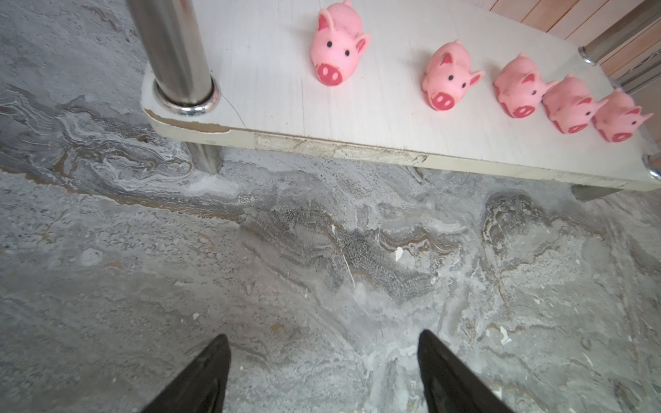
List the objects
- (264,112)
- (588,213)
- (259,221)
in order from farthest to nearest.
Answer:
(588,213)
(259,221)
(264,112)

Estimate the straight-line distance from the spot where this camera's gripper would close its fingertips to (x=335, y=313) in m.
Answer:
0.077

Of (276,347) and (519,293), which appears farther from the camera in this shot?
(519,293)

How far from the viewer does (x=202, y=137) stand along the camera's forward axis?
127 mm

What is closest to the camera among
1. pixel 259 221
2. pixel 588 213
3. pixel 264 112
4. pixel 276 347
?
pixel 264 112

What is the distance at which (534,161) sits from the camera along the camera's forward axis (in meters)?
0.192

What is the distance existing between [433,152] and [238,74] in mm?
133

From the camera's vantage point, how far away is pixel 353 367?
6.31 inches

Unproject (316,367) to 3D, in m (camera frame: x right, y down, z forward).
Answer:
(-0.006, 0.097, 0.154)

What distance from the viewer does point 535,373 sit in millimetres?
201

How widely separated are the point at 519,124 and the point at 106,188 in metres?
0.325

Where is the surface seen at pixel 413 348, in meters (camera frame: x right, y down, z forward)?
(0.068, 0.098, 0.177)

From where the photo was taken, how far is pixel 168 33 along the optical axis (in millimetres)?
87

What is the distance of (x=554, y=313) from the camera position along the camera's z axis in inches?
9.02

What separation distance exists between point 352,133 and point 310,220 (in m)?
0.074

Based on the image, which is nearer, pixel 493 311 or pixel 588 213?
pixel 493 311

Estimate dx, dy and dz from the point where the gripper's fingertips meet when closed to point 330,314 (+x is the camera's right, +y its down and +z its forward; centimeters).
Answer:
(0.4, 2.0, 7.2)

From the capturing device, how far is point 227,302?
0.152 m

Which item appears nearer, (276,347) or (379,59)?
(276,347)

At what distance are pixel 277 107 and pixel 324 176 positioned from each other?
0.080m

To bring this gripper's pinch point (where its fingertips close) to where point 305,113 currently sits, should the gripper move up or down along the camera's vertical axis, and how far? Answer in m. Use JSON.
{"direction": "up", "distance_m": 0.105}

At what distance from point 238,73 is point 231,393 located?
0.577 ft

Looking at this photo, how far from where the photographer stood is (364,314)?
0.572ft

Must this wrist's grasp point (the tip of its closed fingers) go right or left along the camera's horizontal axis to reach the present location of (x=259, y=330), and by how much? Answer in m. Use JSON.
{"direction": "left", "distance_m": 0.043}

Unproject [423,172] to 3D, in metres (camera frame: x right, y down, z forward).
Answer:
(0.102, -0.038, 0.240)

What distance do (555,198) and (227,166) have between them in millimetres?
384

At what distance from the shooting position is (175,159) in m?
0.173
